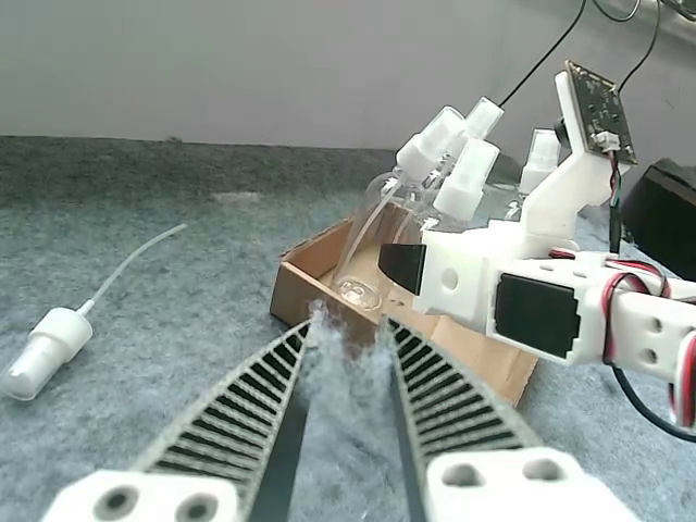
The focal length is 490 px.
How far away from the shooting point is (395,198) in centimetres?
30.8

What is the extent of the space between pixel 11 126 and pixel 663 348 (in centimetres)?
45.6

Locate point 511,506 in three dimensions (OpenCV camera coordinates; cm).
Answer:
(2.3, 3.4, 6.9)

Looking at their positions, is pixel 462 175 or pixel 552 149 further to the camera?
pixel 552 149

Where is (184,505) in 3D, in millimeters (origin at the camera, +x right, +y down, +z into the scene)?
(-24, 35, 71)

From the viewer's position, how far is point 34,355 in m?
0.223

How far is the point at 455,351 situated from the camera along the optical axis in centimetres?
34.2

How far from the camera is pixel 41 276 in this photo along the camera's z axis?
28.4 centimetres

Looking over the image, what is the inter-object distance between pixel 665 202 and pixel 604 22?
1.687 ft

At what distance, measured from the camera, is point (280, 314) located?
31.2cm

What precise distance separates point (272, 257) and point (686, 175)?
3.353 ft

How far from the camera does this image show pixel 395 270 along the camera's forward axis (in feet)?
0.803

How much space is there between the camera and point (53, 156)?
1.275 feet

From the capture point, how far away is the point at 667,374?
14.8 centimetres

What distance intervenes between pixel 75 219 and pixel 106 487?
1.010 ft

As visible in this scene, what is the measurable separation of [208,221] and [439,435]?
1.057ft

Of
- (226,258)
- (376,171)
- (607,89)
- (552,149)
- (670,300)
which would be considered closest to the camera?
(670,300)

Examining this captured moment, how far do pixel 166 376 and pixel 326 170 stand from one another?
0.321 m

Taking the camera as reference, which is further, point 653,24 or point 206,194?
point 653,24

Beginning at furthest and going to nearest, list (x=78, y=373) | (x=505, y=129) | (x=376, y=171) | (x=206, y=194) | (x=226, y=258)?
(x=505, y=129) > (x=376, y=171) > (x=206, y=194) > (x=226, y=258) > (x=78, y=373)

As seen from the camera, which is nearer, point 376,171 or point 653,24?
point 376,171

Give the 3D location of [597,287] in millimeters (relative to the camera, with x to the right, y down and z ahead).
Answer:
(83, 9, 163)

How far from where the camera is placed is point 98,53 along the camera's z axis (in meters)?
0.391
